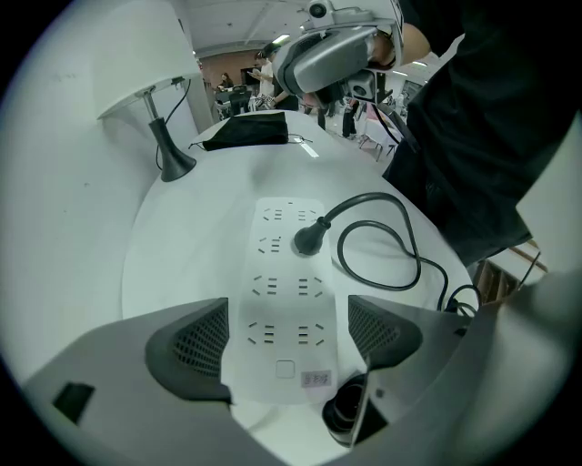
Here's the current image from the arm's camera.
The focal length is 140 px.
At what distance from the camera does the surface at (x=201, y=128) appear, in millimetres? The depth is 757 mm.
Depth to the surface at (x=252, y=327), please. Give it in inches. It's about 4.2 in away.
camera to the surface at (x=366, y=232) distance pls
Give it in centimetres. Depth: 19.5 cm.
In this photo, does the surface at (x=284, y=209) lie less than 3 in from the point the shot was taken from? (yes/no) no
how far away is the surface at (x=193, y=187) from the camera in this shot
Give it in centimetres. I'd say 23.4 cm.
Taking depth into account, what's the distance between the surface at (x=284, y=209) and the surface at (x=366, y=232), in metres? It's about 0.130 m.
